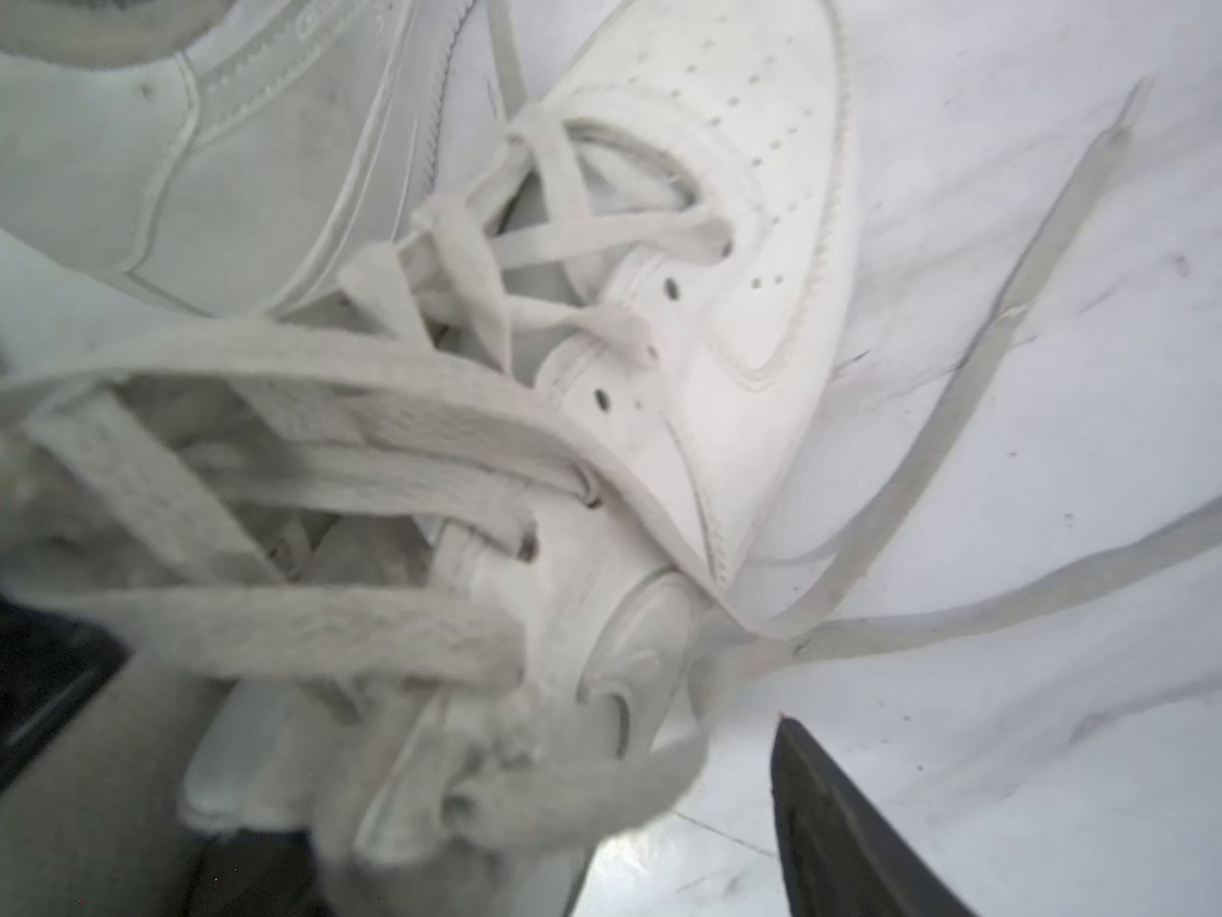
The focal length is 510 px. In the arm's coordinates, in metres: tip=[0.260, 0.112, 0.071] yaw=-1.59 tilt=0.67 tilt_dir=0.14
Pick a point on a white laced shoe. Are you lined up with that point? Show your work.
White laced shoe: at (626, 377)
Where the gripper would land if it went straight down: (621, 685)
Gap right in the image: about 0.007 m
Gap up in the image: about 0.062 m
Image right, in the arm's axes = (cos(yaw), sin(yaw)) = (cos(-1.59), sin(-1.59)) = (-0.019, -1.000)
Image up, in the arm's axes = (-sin(yaw), cos(yaw)) = (1.000, -0.019)
Move = gap right * image right + gap up * image up = 0.007 * (-0.019, -1.000) + 0.062 * (1.000, -0.019) = (0.062, -0.008) m
Target = tip + move = (0.260, 0.112) + (0.062, -0.008) = (0.322, 0.104) m
Distance to move = sqrt(0.062^2 + (-0.008)^2) = 0.063 m
Lined up (within 0.02 m)? 0.063 >= 0.02, so no
